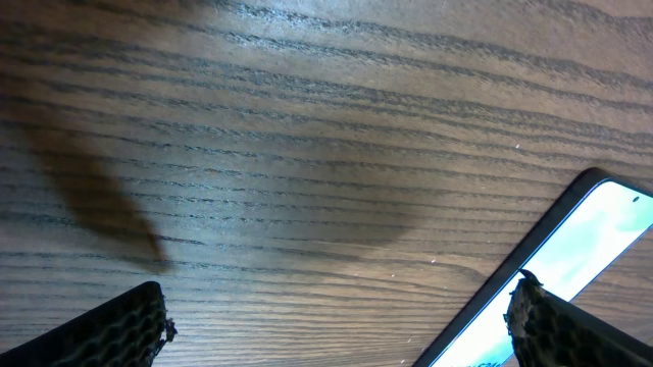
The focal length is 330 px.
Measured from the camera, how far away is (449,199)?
4.97 inches

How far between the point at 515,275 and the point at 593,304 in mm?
145

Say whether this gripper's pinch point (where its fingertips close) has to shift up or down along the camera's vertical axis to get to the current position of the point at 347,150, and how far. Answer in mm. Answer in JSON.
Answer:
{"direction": "up", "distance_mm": 44}

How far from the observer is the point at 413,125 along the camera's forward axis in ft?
0.334

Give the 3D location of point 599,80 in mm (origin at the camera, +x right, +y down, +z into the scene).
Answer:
(96, -37, 116)

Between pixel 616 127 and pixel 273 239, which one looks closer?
pixel 273 239

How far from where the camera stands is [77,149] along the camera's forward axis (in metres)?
0.076

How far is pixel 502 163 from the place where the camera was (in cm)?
12.4

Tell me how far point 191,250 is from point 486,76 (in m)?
0.104

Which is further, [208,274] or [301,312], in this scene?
[301,312]

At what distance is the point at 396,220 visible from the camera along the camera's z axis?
123 mm

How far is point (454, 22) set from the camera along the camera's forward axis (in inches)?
3.44

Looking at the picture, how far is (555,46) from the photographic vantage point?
0.334ft

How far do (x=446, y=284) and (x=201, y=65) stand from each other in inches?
5.66

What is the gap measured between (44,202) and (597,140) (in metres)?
0.190

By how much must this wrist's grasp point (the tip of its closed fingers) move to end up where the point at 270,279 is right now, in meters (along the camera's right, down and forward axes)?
(-0.020, 0.001, 0.025)

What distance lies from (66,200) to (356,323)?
12.4cm

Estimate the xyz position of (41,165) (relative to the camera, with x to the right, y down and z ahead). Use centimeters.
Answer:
(-6.6, -0.4, 7.5)

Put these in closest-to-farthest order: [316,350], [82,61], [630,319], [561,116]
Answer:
1. [82,61]
2. [561,116]
3. [316,350]
4. [630,319]

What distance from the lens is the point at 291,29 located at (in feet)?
0.249

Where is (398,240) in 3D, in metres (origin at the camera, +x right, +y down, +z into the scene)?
(0.028, 0.022, 0.130)

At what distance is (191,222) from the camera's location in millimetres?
96

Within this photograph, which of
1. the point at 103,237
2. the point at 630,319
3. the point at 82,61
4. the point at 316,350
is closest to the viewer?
the point at 82,61

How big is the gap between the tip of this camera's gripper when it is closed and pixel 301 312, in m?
0.047

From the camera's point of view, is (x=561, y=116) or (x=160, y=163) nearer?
(x=160, y=163)

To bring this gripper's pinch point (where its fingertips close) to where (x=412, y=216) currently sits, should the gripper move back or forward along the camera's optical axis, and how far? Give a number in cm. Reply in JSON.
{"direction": "forward", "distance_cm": 3.0}

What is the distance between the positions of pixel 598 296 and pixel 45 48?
32.7cm
